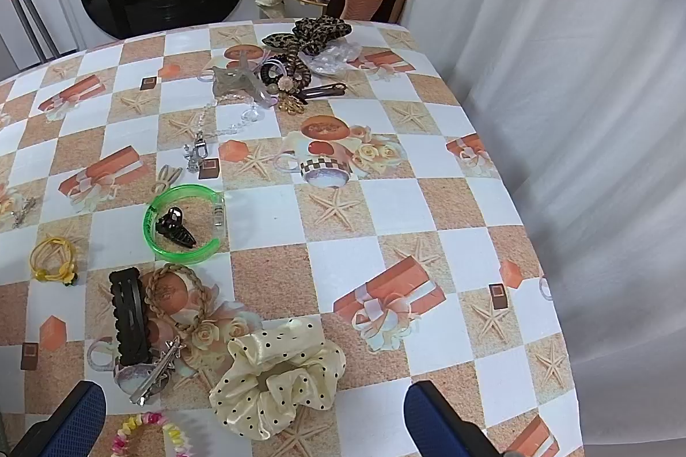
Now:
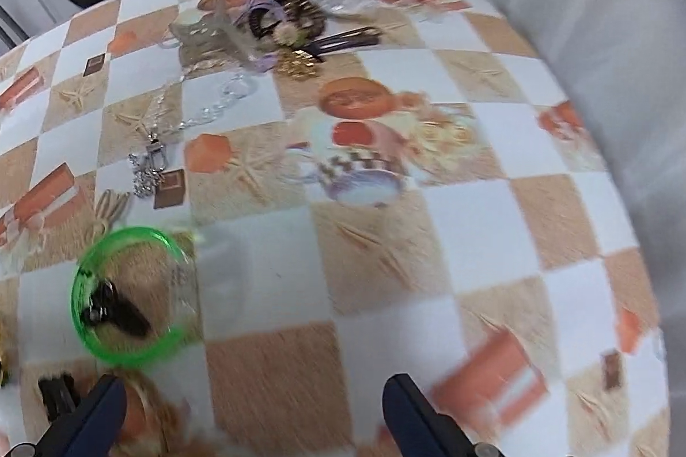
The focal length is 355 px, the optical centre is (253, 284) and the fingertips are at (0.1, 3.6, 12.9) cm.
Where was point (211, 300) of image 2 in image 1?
[234, 229]
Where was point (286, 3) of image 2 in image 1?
[287, 62]
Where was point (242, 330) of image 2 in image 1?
[253, 246]
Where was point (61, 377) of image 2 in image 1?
[131, 269]
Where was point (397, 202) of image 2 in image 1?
[344, 186]
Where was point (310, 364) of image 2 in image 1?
[293, 266]
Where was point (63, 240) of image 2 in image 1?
[131, 193]
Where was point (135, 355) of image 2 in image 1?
[184, 257]
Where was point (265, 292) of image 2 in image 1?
[267, 227]
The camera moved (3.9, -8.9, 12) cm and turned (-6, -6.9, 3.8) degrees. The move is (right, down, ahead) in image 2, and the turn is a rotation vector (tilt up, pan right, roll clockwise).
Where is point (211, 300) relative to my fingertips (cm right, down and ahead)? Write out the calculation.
In image 1: (234, 229)
Lens distortion: small
Corrected for the turn = (234, 229) rotated by (6, 6.9, -3.8) degrees = (272, 190)
Shift in y = 190 - 300 = -110 px
Pixels from centre = 190 - 284 = -94 px
Depth = (focal length · move down - pixels from centre · move ahead) / shift = (355 · (-8.9) - (-94) · 12) / (-110) = (-3159.5 - (-1128)) / (-110) = -2031.5 / (-110) = 18.5 cm
Right of the camera = (x - centre x) · depth / focal length = (211 - 253) · 18.5 / 355 = -2.2 cm
Down from the camera = (y - centre y) · depth / focal length = (300 - 284) · 18.5 / 355 = 0.8 cm
From the fingertips = (right, down, depth) - fingertips = (-2.2, 0.8, 18.5) - (0.1, 3.6, 12.9) = (-2.3, -2.8, 5.6) cm
Is that point where the fingertips would close? no
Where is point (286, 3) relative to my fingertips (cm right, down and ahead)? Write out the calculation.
In image 1: (287, 62)
Lens distortion: too large to triangulate
Depth by eye ≈ 20.8 cm
Right of the camera ≈ 2.5 cm
Down from the camera ≈ -21.6 cm
From the fingertips = (right, down, depth) - fingertips = (2.5, -21.6, 20.8) - (0.1, 3.6, 12.9) = (2.4, -25.2, 7.9) cm
Is that point where the fingertips would close? no
